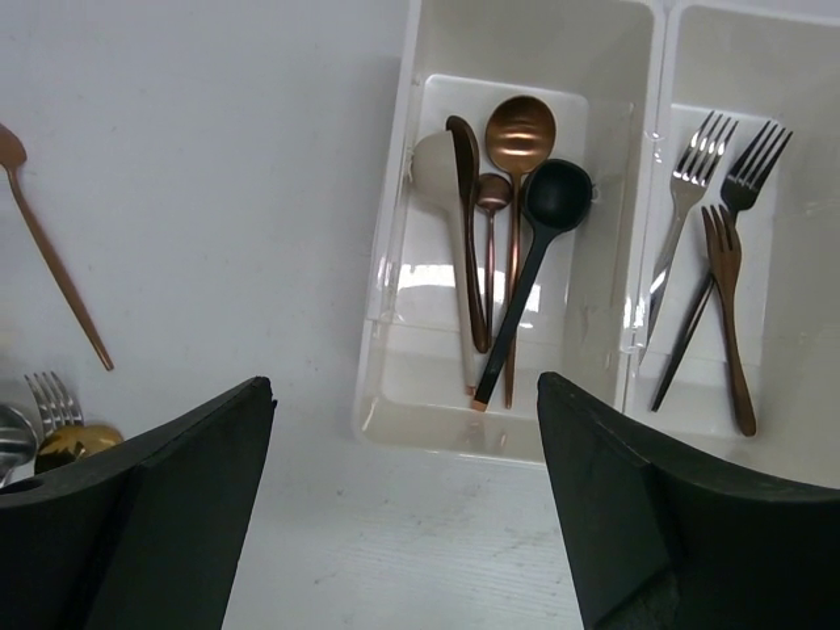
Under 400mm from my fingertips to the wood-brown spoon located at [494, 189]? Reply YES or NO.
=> YES
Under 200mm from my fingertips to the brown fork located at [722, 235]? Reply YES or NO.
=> NO
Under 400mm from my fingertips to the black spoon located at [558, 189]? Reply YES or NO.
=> YES
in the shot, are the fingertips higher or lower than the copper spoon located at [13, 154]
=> lower
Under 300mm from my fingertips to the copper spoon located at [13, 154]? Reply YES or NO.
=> NO
